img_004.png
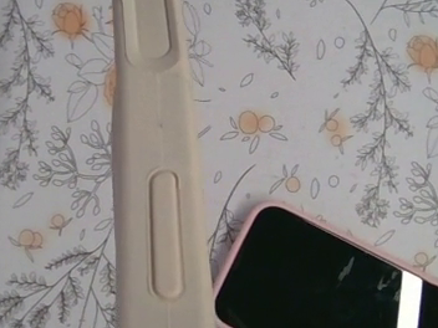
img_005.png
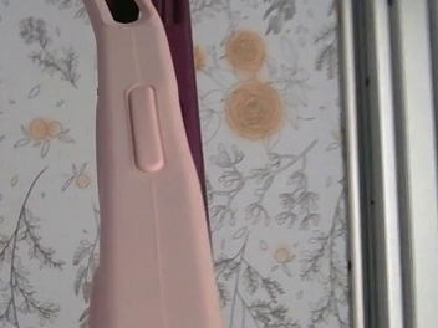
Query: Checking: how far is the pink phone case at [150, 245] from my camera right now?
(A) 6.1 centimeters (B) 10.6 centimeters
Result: A
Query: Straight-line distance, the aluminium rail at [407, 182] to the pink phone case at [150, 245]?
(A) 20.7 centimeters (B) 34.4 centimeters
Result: B
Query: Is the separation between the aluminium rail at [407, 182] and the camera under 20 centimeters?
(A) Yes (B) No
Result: B
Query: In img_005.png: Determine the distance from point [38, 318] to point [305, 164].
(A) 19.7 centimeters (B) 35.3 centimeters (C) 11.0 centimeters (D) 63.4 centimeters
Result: A
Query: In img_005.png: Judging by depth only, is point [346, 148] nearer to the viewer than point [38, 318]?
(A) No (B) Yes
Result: A
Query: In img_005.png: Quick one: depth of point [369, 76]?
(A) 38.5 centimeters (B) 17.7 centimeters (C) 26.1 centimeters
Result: A
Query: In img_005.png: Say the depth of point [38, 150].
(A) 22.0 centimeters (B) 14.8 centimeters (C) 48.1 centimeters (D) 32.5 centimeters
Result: D
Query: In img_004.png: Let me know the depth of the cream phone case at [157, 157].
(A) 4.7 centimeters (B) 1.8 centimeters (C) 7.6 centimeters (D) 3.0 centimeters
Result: C
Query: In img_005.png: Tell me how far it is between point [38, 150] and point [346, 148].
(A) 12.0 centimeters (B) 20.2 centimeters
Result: B
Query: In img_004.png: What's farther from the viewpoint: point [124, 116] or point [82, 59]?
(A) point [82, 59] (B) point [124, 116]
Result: A
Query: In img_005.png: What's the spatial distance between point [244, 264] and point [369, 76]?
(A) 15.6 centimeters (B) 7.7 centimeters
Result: A
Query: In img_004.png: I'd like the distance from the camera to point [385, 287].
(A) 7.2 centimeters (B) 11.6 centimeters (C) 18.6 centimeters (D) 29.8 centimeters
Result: D
